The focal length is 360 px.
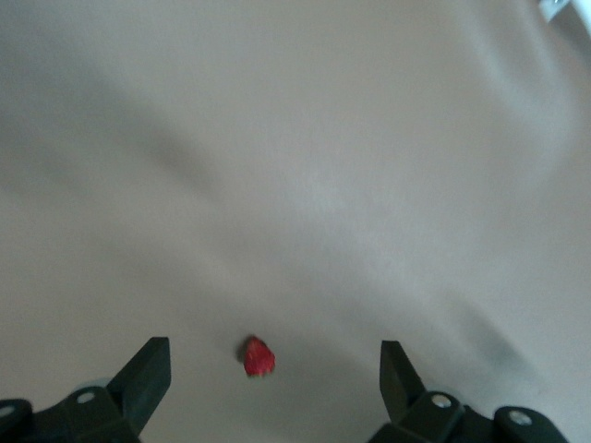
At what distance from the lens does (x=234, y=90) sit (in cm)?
29.0

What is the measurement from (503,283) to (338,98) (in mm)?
297

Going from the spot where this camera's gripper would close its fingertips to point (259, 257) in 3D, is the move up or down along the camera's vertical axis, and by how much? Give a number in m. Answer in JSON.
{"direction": "up", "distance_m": 0.032}

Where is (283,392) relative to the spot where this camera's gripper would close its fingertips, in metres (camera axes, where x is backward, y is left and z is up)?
(-0.226, 0.006, -0.121)

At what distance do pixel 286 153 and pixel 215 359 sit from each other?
0.215 meters

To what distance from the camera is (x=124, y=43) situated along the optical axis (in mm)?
263

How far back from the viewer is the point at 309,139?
0.317m

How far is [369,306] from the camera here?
1.261 feet

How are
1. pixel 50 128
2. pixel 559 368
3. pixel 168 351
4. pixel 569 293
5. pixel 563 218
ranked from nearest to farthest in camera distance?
pixel 168 351, pixel 50 128, pixel 563 218, pixel 569 293, pixel 559 368

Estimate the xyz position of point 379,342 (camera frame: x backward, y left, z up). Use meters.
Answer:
(-0.402, -0.091, -0.132)

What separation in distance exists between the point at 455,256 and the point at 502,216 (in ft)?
0.225

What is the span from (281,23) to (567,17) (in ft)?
0.924

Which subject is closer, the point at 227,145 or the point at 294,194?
the point at 227,145

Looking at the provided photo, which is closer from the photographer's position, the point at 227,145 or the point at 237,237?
the point at 227,145

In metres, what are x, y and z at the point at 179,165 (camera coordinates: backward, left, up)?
(-0.297, 0.099, 0.050)

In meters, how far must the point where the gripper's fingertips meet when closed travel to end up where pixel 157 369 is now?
0.052

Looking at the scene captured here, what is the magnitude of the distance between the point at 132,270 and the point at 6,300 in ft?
0.331

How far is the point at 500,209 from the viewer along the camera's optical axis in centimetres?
39.0

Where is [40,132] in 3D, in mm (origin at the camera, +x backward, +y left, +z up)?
(-266, 194, 70)

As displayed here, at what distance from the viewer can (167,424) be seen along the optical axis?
1.201 ft

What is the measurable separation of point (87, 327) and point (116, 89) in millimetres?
206

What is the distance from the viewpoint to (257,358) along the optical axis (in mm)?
355

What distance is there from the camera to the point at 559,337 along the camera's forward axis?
474 mm

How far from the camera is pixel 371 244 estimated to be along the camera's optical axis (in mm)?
363

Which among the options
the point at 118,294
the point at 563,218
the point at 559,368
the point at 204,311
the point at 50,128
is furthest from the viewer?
the point at 559,368

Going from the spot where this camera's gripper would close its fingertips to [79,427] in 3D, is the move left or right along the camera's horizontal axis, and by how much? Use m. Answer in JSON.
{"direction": "left", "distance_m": 0.044}

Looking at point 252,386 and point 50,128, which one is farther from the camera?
point 252,386
